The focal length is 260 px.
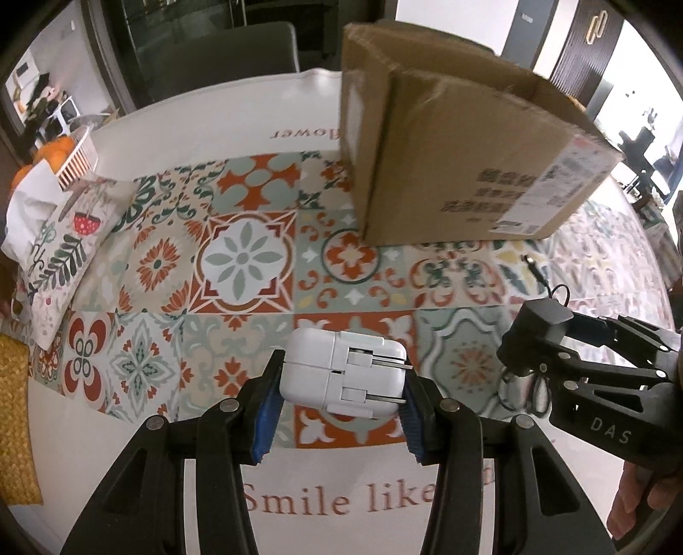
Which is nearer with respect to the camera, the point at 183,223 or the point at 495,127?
the point at 495,127

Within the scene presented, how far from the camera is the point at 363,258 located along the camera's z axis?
0.219m

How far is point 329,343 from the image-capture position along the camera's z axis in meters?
0.089

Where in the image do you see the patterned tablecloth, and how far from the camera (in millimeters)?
(239, 256), 215 millimeters

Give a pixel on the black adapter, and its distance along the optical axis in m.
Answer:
(540, 329), 0.118 m

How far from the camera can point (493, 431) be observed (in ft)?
0.217

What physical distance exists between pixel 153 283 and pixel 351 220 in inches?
7.75

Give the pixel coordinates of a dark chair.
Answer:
[222, 51]

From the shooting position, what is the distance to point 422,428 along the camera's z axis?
0.070 m

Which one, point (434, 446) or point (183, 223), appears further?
point (183, 223)

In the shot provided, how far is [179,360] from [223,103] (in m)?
0.415

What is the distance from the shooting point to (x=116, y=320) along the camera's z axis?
18.6 centimetres

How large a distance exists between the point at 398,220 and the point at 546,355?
137mm

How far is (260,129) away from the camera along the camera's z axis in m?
0.293

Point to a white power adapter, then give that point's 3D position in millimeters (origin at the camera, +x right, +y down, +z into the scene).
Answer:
(342, 376), at (1, 29, 85)

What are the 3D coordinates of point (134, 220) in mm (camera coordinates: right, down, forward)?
(-240, -83, 232)

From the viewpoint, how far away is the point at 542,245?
23.8cm

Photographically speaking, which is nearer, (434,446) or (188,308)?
(434,446)

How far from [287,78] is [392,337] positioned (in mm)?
497

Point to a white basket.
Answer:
(79, 160)

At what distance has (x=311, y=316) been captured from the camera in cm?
19.7

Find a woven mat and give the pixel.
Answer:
(17, 419)

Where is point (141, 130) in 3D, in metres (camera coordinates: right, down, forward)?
(-0.374, -0.302, 0.319)
